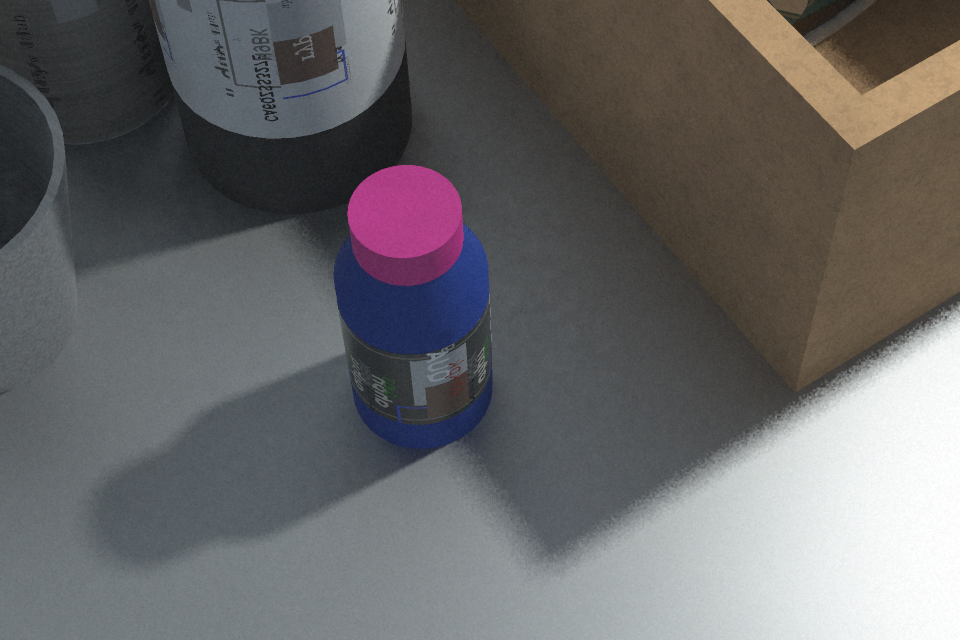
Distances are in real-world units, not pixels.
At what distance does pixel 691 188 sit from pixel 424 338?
10.4cm

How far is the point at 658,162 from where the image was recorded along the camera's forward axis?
551 millimetres

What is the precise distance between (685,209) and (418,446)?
0.109 metres

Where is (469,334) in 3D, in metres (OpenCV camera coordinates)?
(-0.003, 0.004, 0.498)

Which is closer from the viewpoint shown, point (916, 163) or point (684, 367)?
point (916, 163)

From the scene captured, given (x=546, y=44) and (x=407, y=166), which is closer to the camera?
(x=407, y=166)

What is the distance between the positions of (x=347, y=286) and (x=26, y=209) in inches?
5.21

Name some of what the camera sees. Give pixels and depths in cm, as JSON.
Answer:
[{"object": "bottle", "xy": [414, 309], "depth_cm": 48.1}]

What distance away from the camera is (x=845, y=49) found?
0.614m

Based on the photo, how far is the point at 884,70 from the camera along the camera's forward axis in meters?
0.609

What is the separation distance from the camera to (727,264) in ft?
1.783

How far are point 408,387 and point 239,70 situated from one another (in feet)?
0.348

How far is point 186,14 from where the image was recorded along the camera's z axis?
514 millimetres

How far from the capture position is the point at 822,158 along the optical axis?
461mm

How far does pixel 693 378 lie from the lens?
1.805 feet

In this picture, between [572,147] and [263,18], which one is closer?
[263,18]

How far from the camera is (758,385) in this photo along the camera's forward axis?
0.548 meters

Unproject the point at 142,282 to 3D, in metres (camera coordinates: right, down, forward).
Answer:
(-0.107, -0.012, 0.574)
